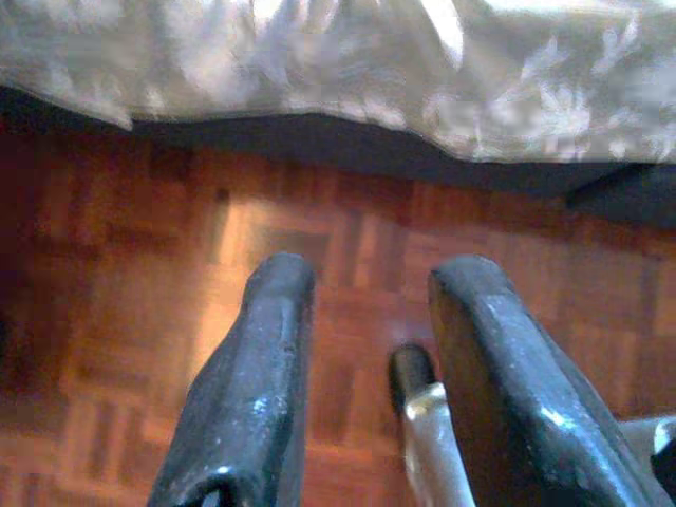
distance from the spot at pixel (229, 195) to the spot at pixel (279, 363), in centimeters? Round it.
71
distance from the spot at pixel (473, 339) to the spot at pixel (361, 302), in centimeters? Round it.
64
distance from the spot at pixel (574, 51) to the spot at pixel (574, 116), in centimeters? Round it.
10
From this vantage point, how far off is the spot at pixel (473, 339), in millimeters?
72
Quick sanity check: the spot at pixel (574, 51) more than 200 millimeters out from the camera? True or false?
true
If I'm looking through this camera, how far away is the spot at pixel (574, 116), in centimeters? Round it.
37
